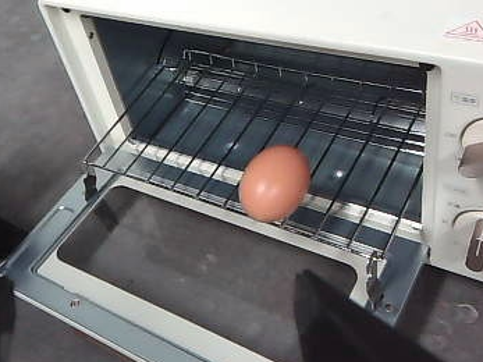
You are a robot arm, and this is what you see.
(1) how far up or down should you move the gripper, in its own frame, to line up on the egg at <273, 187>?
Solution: 0.108 m down
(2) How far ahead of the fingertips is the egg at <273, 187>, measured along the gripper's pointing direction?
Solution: 0.277 m
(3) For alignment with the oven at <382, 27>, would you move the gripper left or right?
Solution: Right
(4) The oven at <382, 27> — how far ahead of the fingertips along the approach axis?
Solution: 0.240 m
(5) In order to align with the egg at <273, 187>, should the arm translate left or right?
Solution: Right
